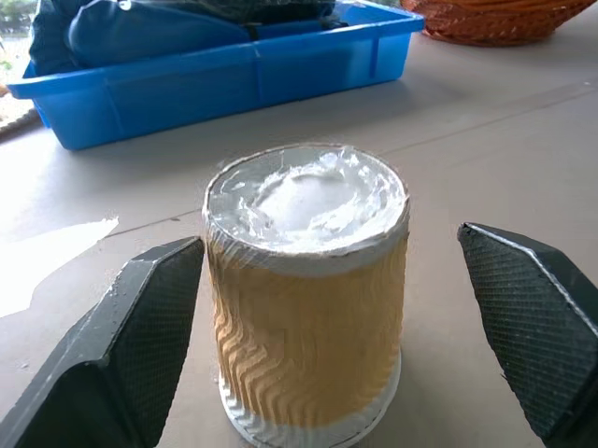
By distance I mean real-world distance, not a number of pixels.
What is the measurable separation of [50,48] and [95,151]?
3.47 inches

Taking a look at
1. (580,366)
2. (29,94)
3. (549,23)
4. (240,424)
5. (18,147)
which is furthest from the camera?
(549,23)

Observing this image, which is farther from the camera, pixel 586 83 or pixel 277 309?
pixel 586 83

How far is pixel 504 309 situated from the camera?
8.0 centimetres

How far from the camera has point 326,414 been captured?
0.107 metres

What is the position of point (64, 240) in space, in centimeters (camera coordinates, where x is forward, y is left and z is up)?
(21.5, 13.9, -0.9)

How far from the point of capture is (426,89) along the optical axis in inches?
14.86

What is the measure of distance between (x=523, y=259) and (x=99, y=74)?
12.06 inches

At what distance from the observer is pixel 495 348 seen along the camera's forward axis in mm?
83

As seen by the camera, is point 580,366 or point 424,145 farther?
point 424,145

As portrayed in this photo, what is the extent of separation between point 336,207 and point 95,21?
289 mm

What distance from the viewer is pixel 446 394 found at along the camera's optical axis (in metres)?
0.128

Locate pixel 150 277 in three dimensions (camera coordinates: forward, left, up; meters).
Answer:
(0.070, 0.028, -0.010)

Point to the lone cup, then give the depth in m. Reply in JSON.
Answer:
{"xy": [307, 297], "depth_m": 0.086}

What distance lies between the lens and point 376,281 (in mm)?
92

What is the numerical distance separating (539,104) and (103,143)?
38.8 centimetres

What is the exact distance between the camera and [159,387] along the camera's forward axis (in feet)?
0.230

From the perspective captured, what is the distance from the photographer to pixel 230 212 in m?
0.093
